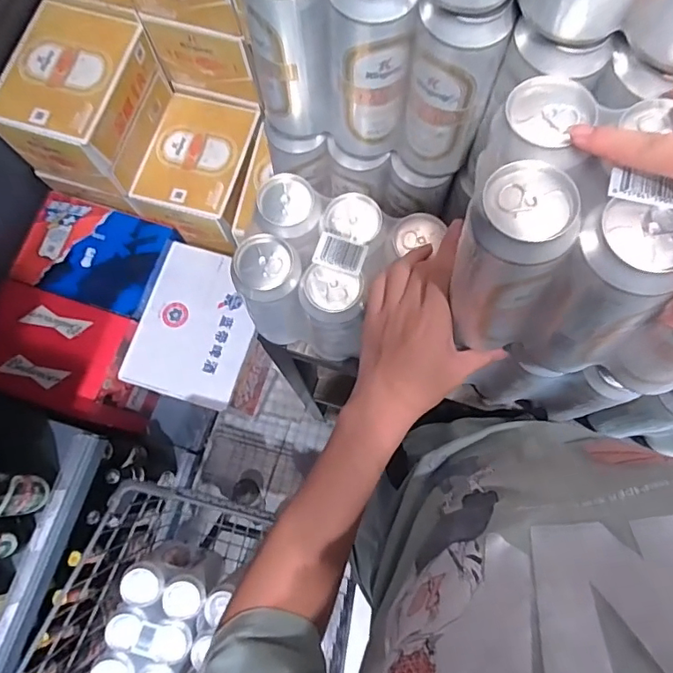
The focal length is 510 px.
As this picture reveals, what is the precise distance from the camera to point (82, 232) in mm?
1207

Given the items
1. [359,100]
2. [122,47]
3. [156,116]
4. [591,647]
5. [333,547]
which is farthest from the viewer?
[156,116]

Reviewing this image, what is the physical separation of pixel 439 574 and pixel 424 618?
3.1 centimetres

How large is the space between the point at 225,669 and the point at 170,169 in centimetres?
105.4

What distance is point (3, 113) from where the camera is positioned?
39.97 inches

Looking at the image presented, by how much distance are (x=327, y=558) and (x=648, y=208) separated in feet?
1.04

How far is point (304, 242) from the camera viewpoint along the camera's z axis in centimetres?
49.2

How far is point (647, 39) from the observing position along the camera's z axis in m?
0.31

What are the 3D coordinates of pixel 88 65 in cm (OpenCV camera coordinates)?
(-47.2, -51.7, 101.2)

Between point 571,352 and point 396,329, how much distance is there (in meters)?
0.13

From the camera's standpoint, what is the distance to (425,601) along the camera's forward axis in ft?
0.84

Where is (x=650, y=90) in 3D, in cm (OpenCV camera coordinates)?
(20.3, -15.9, 32.4)

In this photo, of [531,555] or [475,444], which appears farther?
[475,444]

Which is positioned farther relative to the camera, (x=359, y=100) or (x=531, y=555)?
(x=359, y=100)

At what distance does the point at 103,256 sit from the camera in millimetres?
1183

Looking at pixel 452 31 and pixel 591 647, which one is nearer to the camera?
pixel 591 647

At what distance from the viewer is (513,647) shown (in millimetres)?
204

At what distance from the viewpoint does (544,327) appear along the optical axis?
0.36 m

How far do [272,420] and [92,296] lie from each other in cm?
58.1

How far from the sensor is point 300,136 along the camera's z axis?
19.34 inches

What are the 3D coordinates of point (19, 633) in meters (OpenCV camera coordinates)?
(-0.526, 0.497, 0.854)

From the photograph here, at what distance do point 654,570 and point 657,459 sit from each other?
0.361 ft

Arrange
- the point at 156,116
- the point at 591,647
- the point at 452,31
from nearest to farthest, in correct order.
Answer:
the point at 591,647 → the point at 452,31 → the point at 156,116
